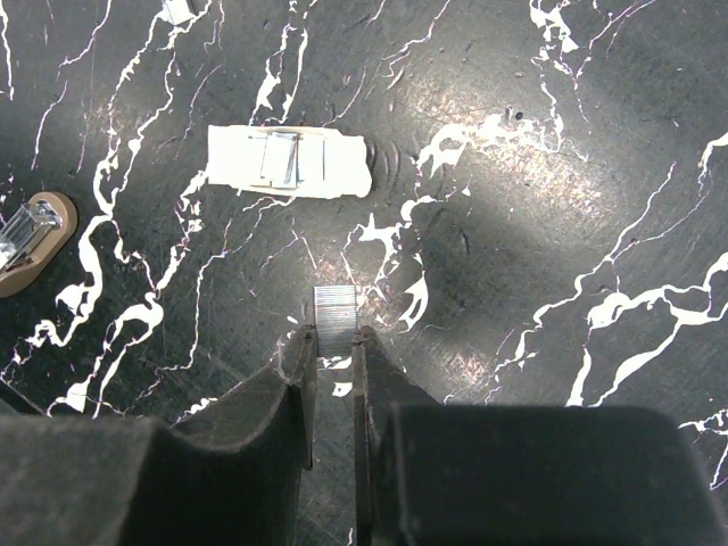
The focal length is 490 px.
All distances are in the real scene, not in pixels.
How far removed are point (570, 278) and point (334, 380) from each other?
0.418 ft

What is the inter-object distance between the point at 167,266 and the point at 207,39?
0.119 metres

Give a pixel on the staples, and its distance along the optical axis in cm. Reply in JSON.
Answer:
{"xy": [336, 317], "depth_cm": 14.5}

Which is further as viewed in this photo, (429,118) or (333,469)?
(333,469)

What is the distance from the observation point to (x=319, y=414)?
0.265 m

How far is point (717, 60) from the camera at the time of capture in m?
0.203

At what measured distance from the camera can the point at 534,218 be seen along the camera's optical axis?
0.228m

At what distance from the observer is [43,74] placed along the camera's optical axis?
0.867ft

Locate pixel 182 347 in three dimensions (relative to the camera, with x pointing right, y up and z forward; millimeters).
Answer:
(-102, -42, 275)

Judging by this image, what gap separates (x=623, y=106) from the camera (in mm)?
213

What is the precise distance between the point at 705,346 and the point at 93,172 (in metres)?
0.319

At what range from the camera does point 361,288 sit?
9.80 inches

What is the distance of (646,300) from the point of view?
22.4 cm

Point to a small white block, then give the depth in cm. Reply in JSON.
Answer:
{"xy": [289, 162], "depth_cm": 23.3}

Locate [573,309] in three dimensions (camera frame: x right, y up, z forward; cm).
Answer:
(9.8, -1.7, 23.1)

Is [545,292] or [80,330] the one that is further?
[80,330]

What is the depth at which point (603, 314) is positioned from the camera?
0.228 meters

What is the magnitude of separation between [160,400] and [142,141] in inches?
5.73

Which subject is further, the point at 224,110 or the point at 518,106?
the point at 224,110
